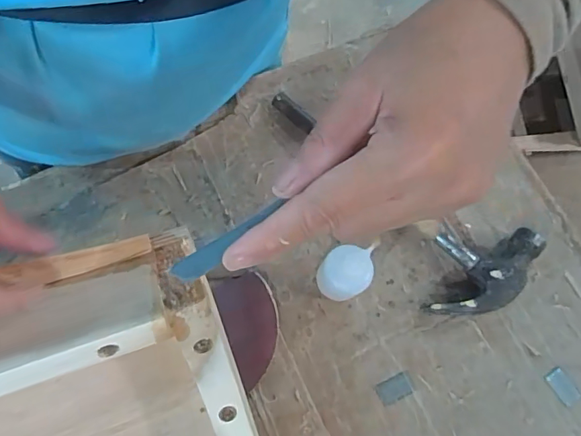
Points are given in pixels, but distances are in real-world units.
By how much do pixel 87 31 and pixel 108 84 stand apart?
0.032m

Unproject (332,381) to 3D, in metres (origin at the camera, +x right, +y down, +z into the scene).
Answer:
(0.029, 0.116, 0.354)

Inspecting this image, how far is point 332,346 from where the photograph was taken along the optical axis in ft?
1.183

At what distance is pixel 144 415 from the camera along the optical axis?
29.7 centimetres

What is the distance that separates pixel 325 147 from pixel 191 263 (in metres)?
0.075

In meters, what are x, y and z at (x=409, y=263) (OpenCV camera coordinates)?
(0.093, 0.035, 0.385)

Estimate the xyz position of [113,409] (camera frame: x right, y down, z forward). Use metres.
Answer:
(-0.107, 0.114, 0.291)

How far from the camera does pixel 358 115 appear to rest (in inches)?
7.56

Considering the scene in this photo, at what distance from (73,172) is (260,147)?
6.13 inches

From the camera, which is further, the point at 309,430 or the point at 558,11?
the point at 309,430

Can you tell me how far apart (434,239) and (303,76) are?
17.6 centimetres

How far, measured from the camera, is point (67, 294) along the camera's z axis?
231mm

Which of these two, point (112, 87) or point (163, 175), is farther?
point (163, 175)

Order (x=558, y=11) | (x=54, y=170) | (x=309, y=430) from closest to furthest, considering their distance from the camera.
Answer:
(x=558, y=11)
(x=309, y=430)
(x=54, y=170)

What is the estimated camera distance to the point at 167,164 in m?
0.388

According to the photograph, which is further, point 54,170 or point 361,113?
point 54,170

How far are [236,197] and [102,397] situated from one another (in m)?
0.173

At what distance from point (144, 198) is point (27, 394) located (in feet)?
0.527

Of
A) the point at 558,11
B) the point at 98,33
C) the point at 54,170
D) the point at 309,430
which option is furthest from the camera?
the point at 54,170

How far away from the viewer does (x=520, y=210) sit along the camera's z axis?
15.63 inches

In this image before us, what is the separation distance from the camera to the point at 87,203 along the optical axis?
376mm

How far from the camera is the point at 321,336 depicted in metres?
0.361

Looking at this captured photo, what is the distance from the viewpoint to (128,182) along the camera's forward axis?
1.260ft
